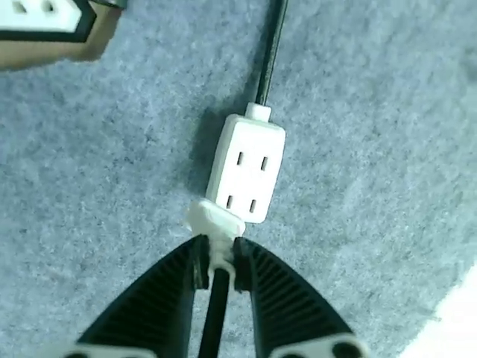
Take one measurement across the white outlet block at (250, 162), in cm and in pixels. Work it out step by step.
Actual size: about 3.2 cm
Endpoints: (215, 152), (279, 170)
Apparent size = sqrt((279 - 215)^2 + (170 - 152)^2) = 66 px
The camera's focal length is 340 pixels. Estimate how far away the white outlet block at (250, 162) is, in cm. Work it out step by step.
Distance = focal length * actual size / apparent size = 340 * 3.2 / 66 = 16.5 cm
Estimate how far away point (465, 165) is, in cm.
20.6
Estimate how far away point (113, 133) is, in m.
0.159
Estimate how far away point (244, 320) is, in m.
0.215
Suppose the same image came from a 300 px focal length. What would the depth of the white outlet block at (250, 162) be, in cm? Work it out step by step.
Distance = focal length * actual size / apparent size = 300 * 3.2 / 66 = 14.5 cm
